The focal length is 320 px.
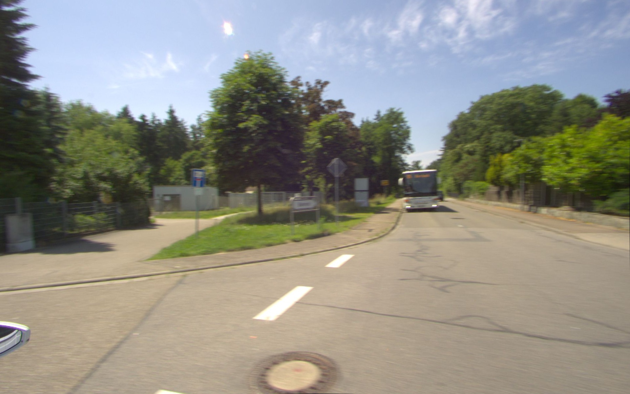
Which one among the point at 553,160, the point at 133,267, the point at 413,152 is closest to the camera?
the point at 133,267

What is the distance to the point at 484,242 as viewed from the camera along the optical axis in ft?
32.5

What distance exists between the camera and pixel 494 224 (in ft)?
51.9

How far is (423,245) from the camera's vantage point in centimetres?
970

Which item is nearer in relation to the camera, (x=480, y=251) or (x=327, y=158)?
(x=480, y=251)

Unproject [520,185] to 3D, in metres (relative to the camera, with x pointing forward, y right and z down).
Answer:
(24.41, 15.52, -1.28)

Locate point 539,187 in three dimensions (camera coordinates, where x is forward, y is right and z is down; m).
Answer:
(20.76, 14.44, -0.92)

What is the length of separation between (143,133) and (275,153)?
60.0 m

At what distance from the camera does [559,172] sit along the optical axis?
15.4 meters

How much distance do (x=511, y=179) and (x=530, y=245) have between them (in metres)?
16.2

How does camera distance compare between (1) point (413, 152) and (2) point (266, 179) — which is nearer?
(2) point (266, 179)

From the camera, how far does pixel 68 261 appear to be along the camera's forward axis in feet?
26.9

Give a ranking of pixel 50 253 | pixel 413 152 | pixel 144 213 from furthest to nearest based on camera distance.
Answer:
pixel 413 152, pixel 144 213, pixel 50 253

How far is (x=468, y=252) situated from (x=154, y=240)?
11300 millimetres

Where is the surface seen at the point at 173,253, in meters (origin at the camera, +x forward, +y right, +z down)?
(8.47, -3.75, 1.28)

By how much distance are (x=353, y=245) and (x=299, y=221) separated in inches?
300

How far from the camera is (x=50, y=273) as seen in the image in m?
6.56

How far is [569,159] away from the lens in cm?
1641

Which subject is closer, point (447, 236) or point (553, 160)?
point (447, 236)

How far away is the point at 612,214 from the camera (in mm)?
13230

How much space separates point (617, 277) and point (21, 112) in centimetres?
1971

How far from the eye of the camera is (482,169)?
4153 cm

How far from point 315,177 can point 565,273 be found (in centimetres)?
1920
